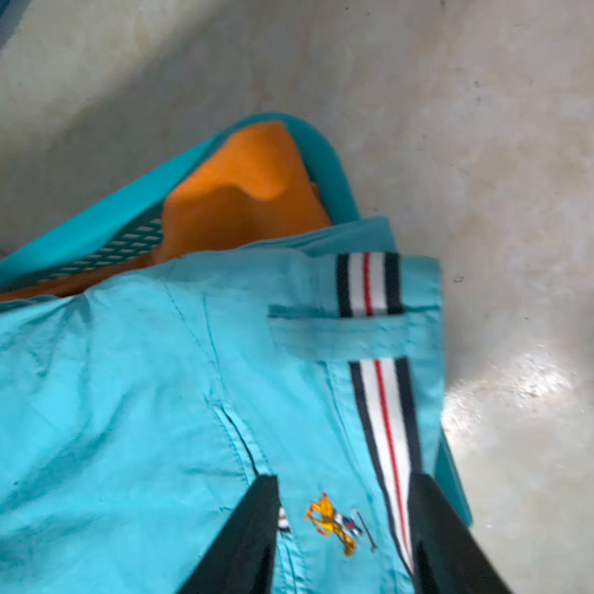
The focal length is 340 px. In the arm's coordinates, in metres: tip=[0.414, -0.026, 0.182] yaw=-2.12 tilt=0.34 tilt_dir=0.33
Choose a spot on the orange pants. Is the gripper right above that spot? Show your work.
Orange pants: at (247, 195)
Spot straight below the gripper: (348, 432)
Offset right in the image ≈ -0.050 m
Offset up in the image ≈ 0.077 m
Image right, in the arm's axes = (cos(yaw), sin(yaw)) = (cos(-2.12), sin(-2.12)) = (-0.522, -0.853)
Image up, in the arm's axes = (-sin(yaw), cos(yaw)) = (0.853, -0.522)
Move = offset right × image right + offset up × image up = -0.050 × (-0.522, -0.853) + 0.077 × (0.853, -0.522) = (0.092, 0.002) m
Goal = tip + move = (0.414, -0.026) + (0.092, 0.002) = (0.506, -0.024) m
Distance to move = √(0.092² + 0.002²) = 0.092 m
Lined up (within 0.02 m)? 0.092 ≥ 0.02, so no
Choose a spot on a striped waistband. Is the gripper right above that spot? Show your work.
Striped waistband: at (385, 413)
Spot straight below the gripper: (348, 432)
Offset right in the image ≈ 0.013 m
Offset up in the image ≈ 0.010 m
Image right, in the arm's axes = (cos(yaw), sin(yaw)) = (cos(-2.12), sin(-2.12)) = (-0.522, -0.853)
Image up, in the arm's axes = (-sin(yaw), cos(yaw)) = (0.853, -0.522)
Move = offset right × image right + offset up × image up = 0.013 × (-0.522, -0.853) + 0.010 × (0.853, -0.522) = (0.002, -0.016) m
Goal = tip + move = (0.414, -0.026) + (0.002, -0.016) = (0.416, -0.042) m
Distance to move = √(0.002² + (-0.016)²) = 0.016 m
Lined up (within 0.02 m)? 0.016 < 0.02, so yes
